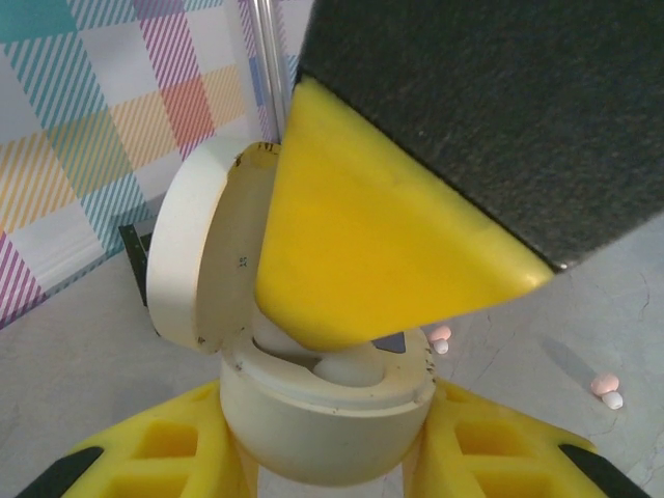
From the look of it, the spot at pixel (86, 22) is 48 cm from the camera.
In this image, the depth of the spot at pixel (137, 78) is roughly 55 cm.
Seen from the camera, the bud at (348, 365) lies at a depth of 7 cm.
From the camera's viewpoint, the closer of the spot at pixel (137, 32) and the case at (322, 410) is the case at (322, 410).
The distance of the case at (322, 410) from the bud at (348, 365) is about 1 cm.
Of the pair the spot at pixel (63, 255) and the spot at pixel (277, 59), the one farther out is the spot at pixel (277, 59).
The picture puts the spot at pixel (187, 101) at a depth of 63 cm.
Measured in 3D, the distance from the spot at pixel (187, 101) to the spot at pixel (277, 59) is 21 cm.
